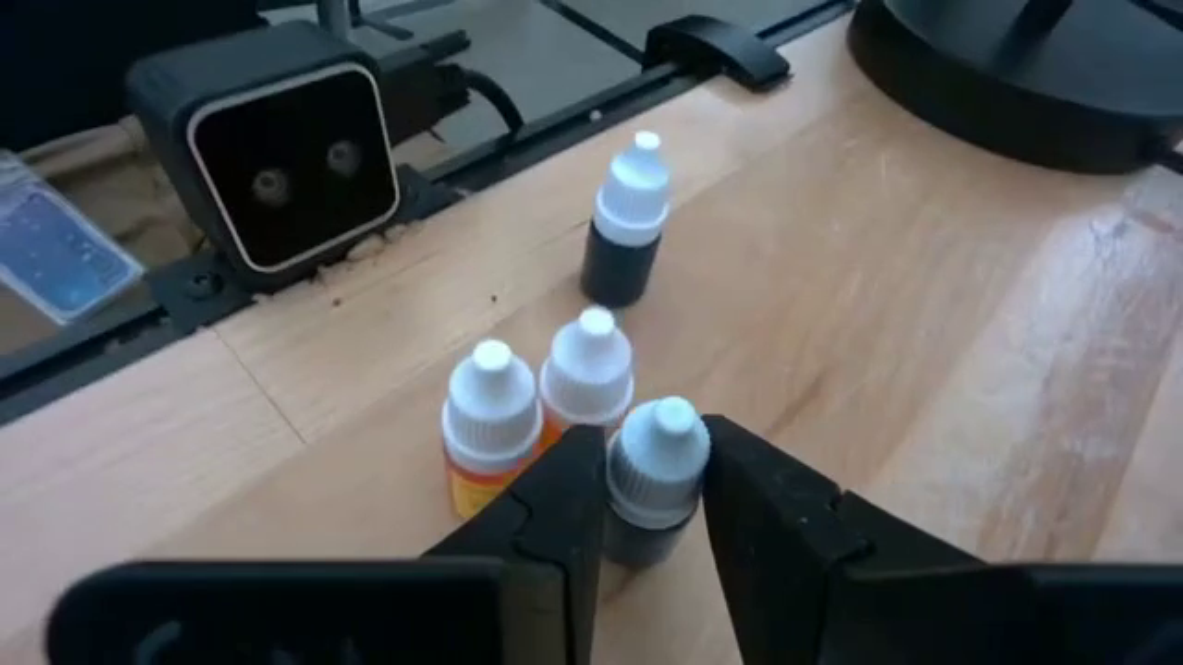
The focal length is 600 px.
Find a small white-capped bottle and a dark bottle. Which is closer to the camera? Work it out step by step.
Small white-capped bottle: pixel (490, 418), depth ≈ 9.7 cm
Dark bottle: pixel (634, 193), depth ≈ 13.7 cm
Depths: 9.7 < 13.7
Closer: small white-capped bottle
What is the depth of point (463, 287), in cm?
16.4
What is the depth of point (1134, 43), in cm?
26.4
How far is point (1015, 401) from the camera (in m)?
0.164
